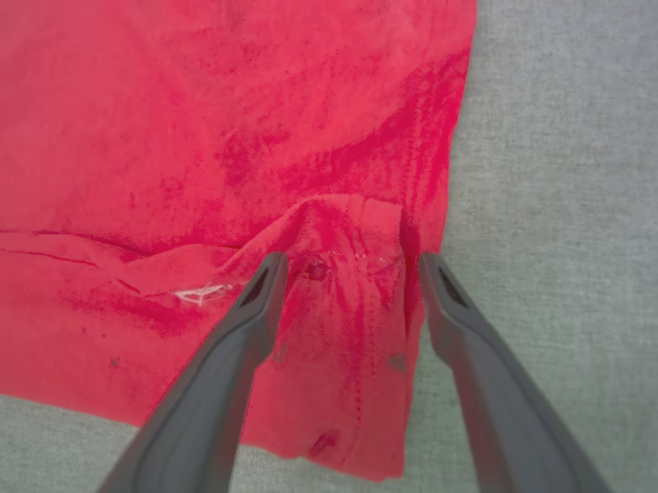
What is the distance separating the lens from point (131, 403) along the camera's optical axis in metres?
0.133

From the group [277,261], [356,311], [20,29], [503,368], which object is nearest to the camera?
[503,368]

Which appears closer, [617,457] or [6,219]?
[617,457]

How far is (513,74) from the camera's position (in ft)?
0.435

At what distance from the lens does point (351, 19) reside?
141 millimetres

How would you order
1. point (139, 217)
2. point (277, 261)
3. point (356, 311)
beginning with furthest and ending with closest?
point (139, 217), point (356, 311), point (277, 261)

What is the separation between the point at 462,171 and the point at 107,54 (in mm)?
171

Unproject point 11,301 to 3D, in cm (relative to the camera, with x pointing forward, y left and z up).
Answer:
(14.5, 13.5, -2.4)

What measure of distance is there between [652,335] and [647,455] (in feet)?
0.139

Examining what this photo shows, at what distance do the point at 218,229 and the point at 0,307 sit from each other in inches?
4.07

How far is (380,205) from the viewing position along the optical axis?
12.2 centimetres

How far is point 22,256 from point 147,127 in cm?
7.7

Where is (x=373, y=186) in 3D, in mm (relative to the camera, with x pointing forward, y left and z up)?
(129, -17, 23)

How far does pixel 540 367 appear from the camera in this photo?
4.54 inches

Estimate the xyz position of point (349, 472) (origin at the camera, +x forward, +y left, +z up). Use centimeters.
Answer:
(11.5, -0.7, -7.8)

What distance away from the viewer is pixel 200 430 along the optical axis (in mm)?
61

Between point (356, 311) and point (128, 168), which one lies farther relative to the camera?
point (128, 168)

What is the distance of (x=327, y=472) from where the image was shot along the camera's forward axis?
0.122 metres

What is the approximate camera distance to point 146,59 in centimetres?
15.3

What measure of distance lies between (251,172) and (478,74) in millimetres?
102

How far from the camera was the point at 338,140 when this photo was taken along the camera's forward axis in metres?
0.131

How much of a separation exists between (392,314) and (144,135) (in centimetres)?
12.8

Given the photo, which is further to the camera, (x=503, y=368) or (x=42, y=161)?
(x=42, y=161)
